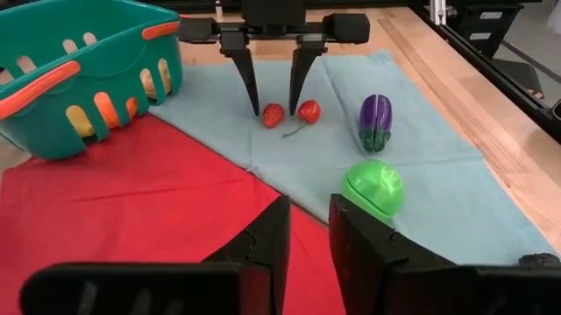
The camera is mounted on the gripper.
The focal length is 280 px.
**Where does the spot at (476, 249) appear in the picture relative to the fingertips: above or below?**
below

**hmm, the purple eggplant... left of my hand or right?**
right

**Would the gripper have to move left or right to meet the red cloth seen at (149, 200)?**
left

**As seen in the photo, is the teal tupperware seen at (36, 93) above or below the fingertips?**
above

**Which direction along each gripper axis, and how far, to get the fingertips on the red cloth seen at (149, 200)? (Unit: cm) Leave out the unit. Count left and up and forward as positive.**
(+13, -6, +12)

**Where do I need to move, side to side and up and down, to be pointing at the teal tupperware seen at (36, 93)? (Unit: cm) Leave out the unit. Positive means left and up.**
(+20, +3)

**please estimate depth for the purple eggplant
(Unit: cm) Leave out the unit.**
28

